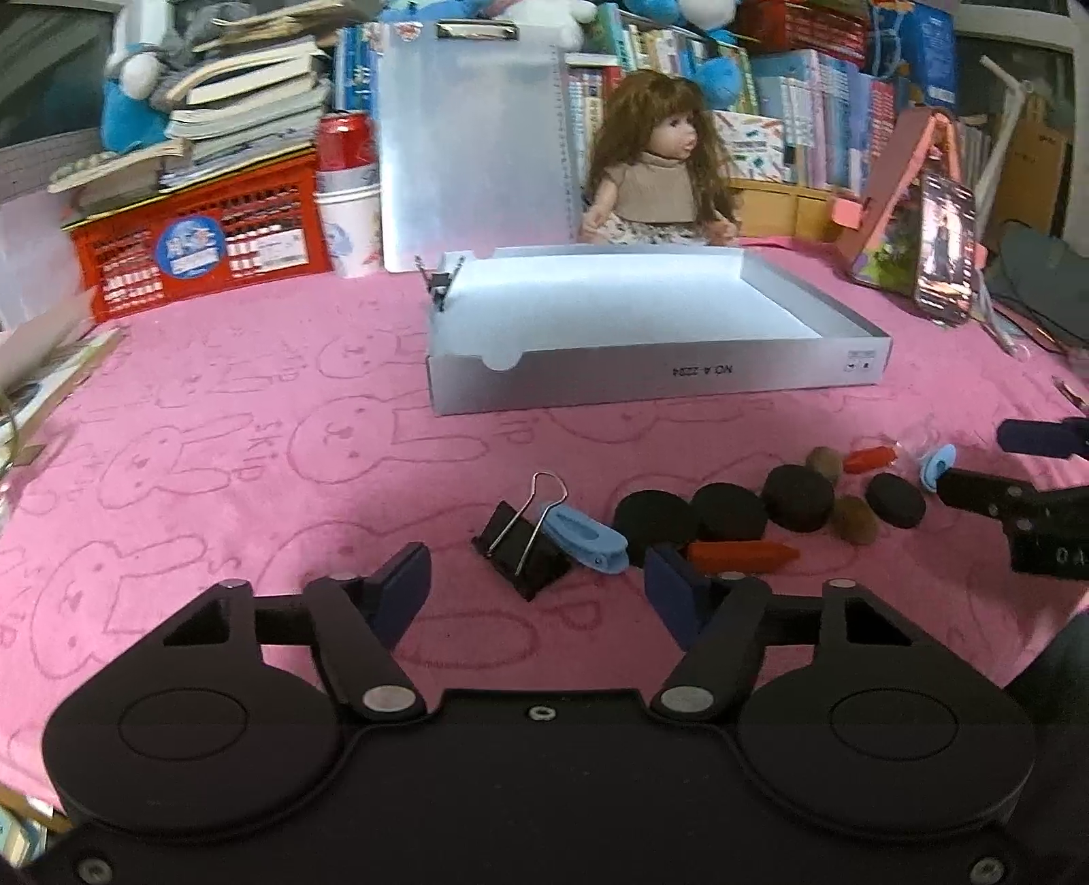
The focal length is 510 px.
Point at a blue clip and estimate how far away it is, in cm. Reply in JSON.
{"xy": [595, 545], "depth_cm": 17.5}
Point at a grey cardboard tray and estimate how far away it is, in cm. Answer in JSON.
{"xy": [535, 327], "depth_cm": 35.7}
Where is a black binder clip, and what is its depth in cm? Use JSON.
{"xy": [519, 551], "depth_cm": 17.9}
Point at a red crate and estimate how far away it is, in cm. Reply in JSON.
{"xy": [263, 210], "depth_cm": 48.9}
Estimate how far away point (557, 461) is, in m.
0.235
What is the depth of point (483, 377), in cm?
25.5
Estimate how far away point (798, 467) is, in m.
0.210
